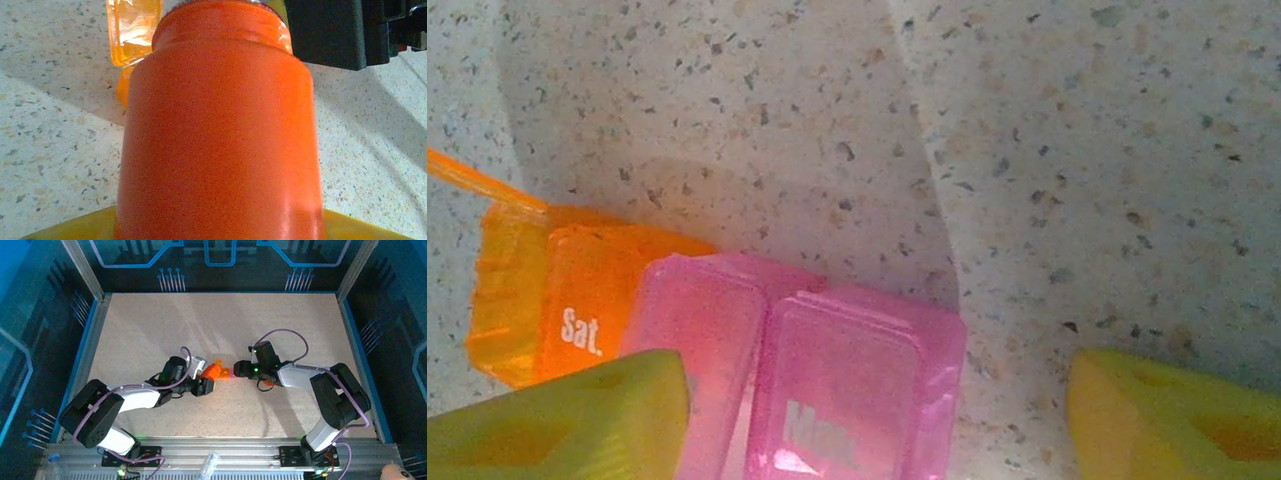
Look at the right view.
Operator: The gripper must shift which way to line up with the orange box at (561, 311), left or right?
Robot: left
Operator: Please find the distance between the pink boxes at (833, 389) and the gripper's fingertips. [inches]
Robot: around 0.3 inches
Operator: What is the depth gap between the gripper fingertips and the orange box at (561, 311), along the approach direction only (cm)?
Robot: around 2.8 centimeters
